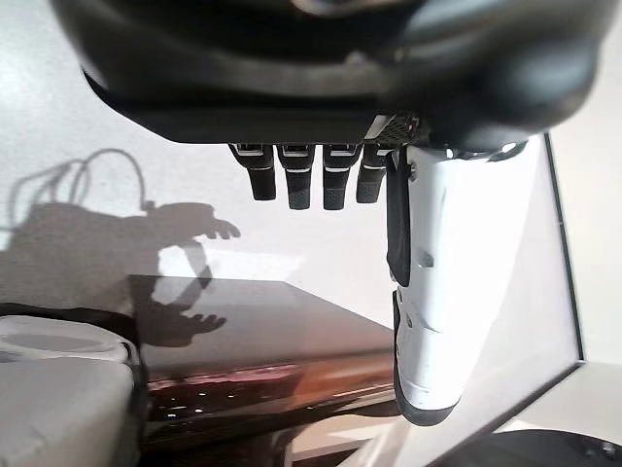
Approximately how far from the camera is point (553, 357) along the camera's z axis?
1275 mm

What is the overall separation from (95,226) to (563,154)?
1.788m

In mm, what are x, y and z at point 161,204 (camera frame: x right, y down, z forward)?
(-272, -40, 540)

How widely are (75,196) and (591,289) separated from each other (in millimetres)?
1844

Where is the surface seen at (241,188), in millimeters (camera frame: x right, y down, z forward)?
(-154, -79, 620)

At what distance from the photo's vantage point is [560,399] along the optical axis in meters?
1.104

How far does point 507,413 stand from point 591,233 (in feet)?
2.890

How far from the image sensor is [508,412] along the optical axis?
1.039 metres

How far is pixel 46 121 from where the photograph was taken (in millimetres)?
474

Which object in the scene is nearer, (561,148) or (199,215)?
(199,215)

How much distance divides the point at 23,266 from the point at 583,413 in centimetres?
150.2

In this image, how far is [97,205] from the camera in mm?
492

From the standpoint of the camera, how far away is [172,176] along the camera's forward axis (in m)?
0.555

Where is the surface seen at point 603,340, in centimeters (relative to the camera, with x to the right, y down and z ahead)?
(125.0, 49.4, 134.3)

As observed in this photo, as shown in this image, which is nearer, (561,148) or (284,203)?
(284,203)

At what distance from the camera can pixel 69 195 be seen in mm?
475

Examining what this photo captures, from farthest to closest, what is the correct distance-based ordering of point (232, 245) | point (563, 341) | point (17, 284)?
point (563, 341), point (232, 245), point (17, 284)

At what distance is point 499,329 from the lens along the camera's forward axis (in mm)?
1071

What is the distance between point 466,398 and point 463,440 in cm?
11.2

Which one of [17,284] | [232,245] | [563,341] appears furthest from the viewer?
[563,341]

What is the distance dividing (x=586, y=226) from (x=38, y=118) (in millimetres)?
1853

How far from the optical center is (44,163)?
1.527 ft

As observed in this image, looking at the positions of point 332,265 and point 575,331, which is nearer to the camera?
point 332,265
